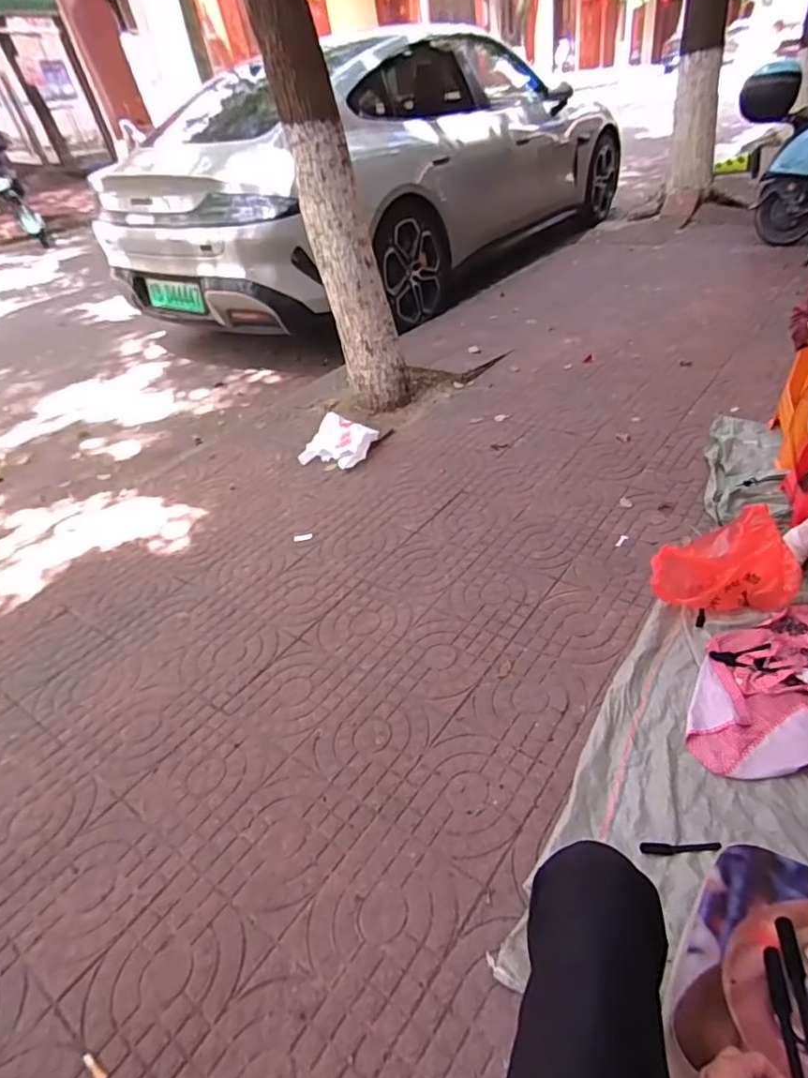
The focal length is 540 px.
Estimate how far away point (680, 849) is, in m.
0.902
